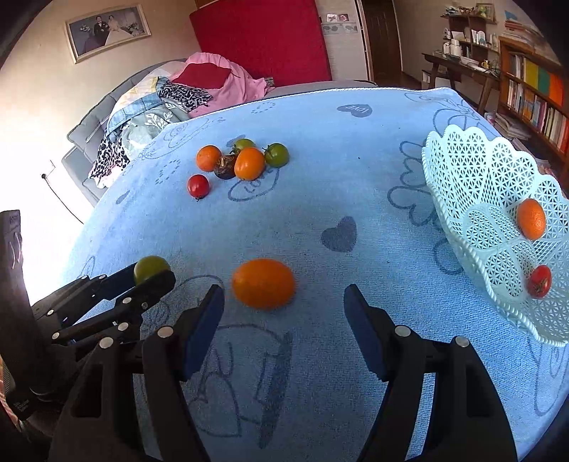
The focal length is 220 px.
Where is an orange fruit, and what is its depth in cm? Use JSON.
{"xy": [263, 283], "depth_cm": 14.1}
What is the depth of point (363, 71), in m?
2.436
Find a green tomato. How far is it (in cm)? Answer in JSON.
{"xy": [151, 265], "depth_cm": 15.4}
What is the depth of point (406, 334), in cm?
6.9
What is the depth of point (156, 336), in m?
0.068
